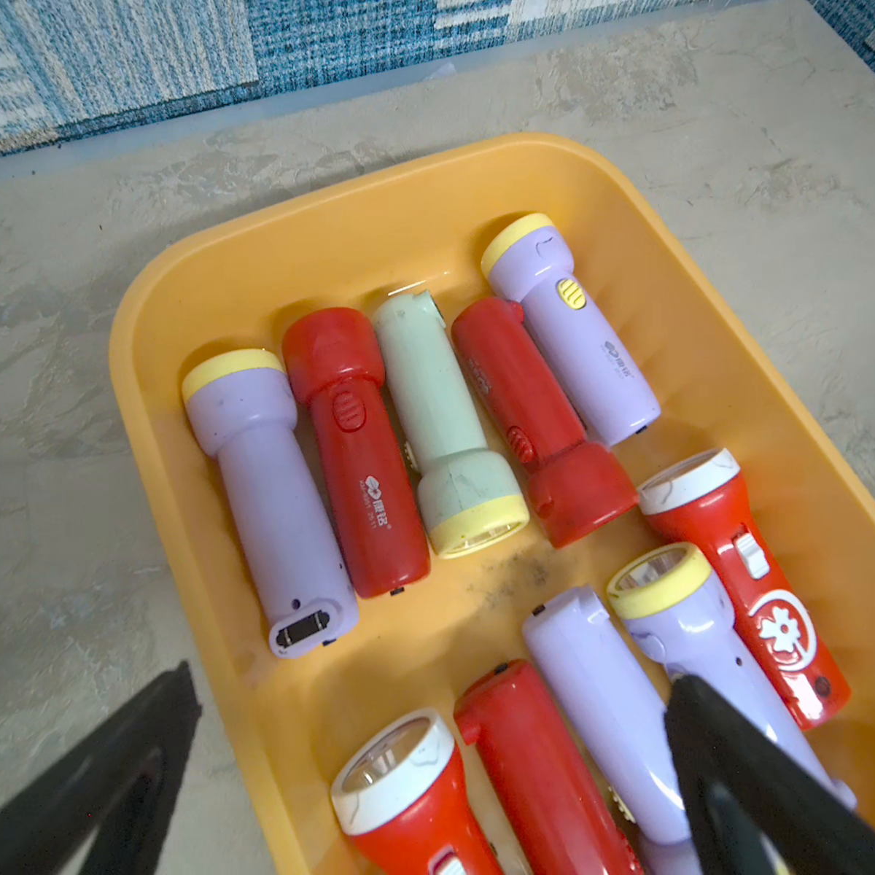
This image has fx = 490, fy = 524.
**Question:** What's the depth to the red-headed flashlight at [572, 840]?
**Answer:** It's about 7.0 inches away.

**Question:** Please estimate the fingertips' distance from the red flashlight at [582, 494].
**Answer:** Close to 5.4 inches.

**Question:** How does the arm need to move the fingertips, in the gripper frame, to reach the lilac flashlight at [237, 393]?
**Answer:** It needs 3.3 inches left, 0.2 inches up and 5.0 inches forward.

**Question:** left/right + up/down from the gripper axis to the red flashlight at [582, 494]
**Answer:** To line the gripper up with the red flashlight at [582, 494] in its own frame, it should move 2.5 inches right and 1.3 inches down.

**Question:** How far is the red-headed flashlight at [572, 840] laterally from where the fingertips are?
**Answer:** It's 1.9 inches right.

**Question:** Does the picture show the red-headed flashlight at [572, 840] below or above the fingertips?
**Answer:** In the picture, the red-headed flashlight at [572, 840] is below the fingertips.

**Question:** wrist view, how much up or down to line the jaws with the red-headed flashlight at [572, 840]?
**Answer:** Looks like 4.7 inches down.

